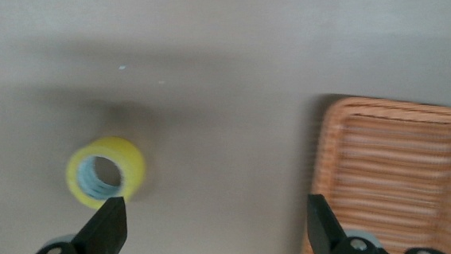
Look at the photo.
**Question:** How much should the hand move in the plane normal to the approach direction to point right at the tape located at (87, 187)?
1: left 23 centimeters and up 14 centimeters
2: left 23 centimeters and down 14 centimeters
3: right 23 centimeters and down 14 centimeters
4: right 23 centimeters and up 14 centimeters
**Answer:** 2

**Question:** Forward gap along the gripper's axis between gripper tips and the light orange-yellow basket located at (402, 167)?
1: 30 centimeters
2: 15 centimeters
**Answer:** 1

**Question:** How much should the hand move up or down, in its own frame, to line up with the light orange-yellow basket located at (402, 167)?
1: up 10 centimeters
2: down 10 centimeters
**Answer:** 2

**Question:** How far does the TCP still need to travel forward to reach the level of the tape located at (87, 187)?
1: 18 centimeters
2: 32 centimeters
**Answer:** 2

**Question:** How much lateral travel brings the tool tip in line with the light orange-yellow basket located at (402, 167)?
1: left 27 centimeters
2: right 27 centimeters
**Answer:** 2

